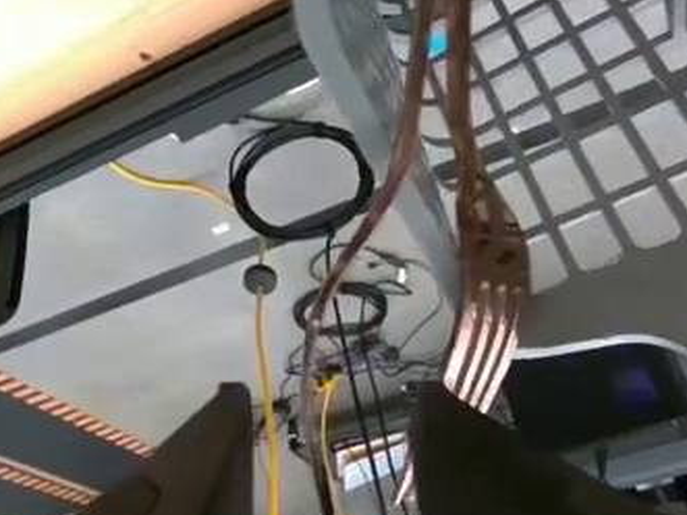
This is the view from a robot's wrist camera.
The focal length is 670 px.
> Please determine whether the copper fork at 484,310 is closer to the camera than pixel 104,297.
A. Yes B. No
A
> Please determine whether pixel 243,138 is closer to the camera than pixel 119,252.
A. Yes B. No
A
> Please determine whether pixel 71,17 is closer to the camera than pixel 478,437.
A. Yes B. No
B
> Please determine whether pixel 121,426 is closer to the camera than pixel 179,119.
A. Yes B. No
B
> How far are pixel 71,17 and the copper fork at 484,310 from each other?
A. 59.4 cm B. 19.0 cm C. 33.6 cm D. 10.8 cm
B
